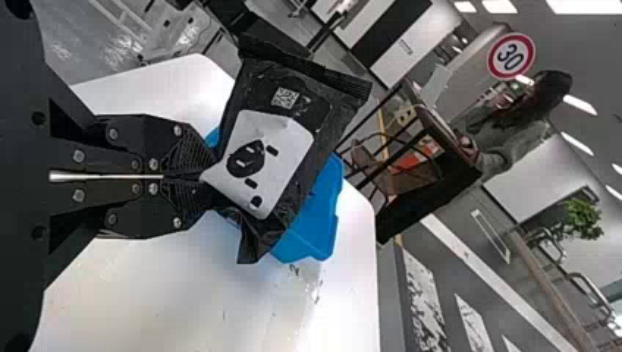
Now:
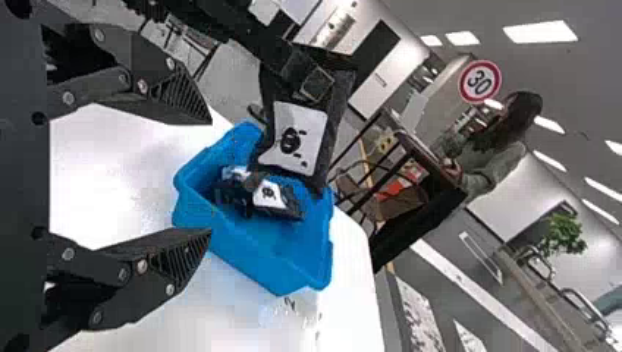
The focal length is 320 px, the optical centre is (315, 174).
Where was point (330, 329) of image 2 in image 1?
[330, 294]
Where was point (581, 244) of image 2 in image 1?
[597, 230]
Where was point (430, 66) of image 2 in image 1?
[461, 35]
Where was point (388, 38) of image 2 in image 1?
[419, 3]
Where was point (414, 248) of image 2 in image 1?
[424, 223]
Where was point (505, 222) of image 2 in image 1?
[520, 202]
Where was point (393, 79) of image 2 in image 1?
[420, 47]
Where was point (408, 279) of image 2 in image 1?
[414, 251]
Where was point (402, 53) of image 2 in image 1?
[432, 19]
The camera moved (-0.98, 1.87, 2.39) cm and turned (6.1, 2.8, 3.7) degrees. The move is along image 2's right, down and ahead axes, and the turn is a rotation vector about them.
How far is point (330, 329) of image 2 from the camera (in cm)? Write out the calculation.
In image 1: (330, 294)
Lens distortion: small
With the camera's turn undone = (330, 294) rotated by (-6.1, -2.8, -3.7) degrees = (324, 334)
Shift in x = 324 - 330 = -6 px, too small to triangulate
Estimated depth: about 46.7 cm
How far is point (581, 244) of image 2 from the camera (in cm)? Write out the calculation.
In image 1: (597, 230)
Lens distortion: small
With the camera's turn undone = (597, 230) rotated by (-6.1, -2.8, -3.7) degrees = (580, 245)
Shift in x = 580 - 581 = -1 px, too small to triangulate
Estimated depth: about 613.7 cm
